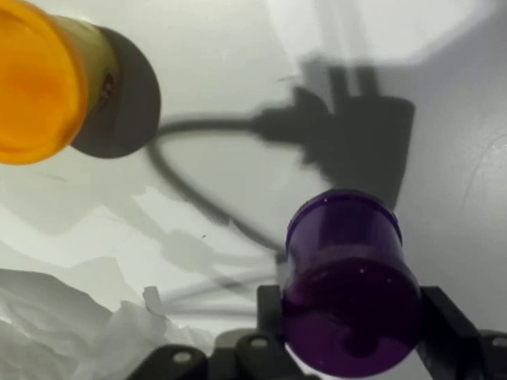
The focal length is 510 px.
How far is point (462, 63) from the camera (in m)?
0.191
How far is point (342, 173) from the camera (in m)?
0.215
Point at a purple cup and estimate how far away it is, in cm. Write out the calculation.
Location: (349, 266)
Edges: (281, 290), (415, 277)
Span in the image = √((415 - 281)² + (290 - 277)²) = 135 px
Actual span ≈ 3.9 cm
Distance = focal length × actual span / span in the image = 510 × 3.9 / 135 = 14.7 cm
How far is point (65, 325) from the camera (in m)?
0.254
